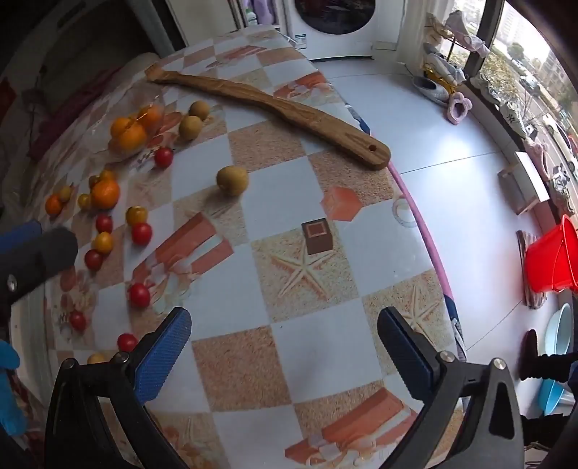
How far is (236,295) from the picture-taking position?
0.144m

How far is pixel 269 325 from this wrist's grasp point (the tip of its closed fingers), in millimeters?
19

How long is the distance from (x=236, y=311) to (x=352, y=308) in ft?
0.247

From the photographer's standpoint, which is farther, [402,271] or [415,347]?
[402,271]

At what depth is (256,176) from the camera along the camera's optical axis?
16.9 cm

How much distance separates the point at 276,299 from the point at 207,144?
155 millimetres

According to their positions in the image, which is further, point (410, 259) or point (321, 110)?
point (321, 110)

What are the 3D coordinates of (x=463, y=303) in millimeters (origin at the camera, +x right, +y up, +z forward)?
(669, -214, 604)

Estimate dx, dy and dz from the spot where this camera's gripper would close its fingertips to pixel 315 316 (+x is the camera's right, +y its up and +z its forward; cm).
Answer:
(1.9, -0.8, 0.5)

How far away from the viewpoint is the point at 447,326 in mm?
116

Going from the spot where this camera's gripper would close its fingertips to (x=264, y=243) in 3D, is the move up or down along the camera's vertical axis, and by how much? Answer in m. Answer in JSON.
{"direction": "up", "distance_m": 0.039}

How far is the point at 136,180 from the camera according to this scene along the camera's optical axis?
187 mm

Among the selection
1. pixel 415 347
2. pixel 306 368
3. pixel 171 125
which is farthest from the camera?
pixel 171 125

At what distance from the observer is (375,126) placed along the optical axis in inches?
33.81

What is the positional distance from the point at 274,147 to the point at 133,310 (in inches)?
7.16

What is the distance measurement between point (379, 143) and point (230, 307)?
0.169 m

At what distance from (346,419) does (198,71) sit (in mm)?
439

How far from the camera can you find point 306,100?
18.6 centimetres

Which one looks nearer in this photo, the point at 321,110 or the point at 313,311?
the point at 313,311

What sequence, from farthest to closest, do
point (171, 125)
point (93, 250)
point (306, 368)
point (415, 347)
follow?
point (171, 125), point (93, 250), point (306, 368), point (415, 347)

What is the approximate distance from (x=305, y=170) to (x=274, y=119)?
7.0 centimetres

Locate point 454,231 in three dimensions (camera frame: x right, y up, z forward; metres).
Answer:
(0.670, 0.061, 0.683)

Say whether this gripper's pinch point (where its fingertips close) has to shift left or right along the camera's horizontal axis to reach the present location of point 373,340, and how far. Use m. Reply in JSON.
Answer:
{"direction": "right", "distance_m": 0.056}

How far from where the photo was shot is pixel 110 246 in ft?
0.542

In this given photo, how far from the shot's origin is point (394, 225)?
143mm

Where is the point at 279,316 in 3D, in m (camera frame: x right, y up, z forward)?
(-0.003, -0.044, 0.137)

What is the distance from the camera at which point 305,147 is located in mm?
172
